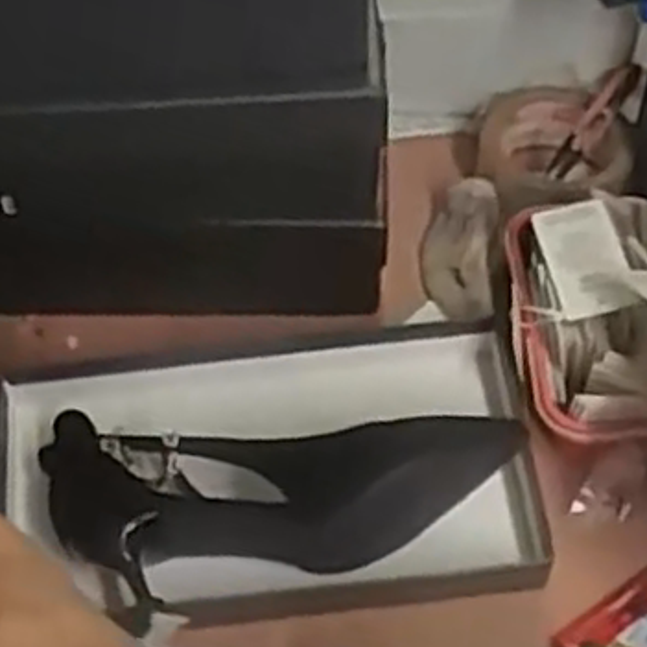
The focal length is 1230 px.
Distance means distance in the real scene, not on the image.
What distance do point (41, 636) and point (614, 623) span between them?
403 millimetres

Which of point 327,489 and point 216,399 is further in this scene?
point 216,399

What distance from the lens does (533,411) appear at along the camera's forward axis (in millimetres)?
690

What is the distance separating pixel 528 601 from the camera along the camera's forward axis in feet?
2.268

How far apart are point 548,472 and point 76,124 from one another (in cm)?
32.2

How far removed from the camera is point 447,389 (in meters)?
0.781

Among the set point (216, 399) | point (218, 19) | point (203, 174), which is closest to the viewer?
point (218, 19)

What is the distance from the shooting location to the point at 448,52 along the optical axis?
2.747 feet

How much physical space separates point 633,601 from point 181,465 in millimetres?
260

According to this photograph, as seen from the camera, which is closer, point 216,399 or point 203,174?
point 203,174

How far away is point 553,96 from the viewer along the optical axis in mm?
841

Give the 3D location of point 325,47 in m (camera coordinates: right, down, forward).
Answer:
(0.001, -0.139, 0.638)

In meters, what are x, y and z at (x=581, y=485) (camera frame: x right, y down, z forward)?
(0.147, 0.093, 0.698)

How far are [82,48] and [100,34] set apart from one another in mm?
13

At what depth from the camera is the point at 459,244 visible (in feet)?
2.613

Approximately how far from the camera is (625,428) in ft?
2.206

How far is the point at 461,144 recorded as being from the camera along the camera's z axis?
0.880 m

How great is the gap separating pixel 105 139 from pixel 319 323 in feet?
0.613

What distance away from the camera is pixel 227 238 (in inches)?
28.91

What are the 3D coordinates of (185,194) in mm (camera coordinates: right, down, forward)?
(-78, -72, 703)

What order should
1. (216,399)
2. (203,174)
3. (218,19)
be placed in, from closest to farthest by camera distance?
(218,19)
(203,174)
(216,399)

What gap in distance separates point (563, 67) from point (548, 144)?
56mm
